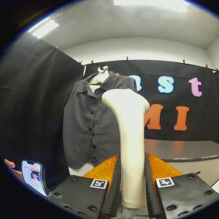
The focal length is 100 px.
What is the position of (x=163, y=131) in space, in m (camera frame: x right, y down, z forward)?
(0.605, 0.283, 0.990)

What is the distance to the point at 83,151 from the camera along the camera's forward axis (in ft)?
1.678

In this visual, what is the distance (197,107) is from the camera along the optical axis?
84.0cm

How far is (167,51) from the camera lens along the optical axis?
54.35 inches

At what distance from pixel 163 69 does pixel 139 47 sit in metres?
0.998

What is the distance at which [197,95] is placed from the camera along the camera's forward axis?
2.785 ft

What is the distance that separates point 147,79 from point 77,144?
1108 millimetres

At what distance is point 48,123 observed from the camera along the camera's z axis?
89.9cm

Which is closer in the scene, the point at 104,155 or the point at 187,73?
the point at 104,155

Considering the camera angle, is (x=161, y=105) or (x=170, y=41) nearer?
(x=161, y=105)

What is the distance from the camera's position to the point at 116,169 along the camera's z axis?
0.296ft

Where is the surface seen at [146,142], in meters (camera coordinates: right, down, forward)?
(0.229, 0.240, 0.570)

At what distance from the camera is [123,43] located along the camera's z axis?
172.9 centimetres

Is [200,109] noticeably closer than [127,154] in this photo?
No

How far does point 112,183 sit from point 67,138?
0.584m

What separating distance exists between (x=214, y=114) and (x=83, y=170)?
1523 millimetres

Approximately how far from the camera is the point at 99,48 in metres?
1.933
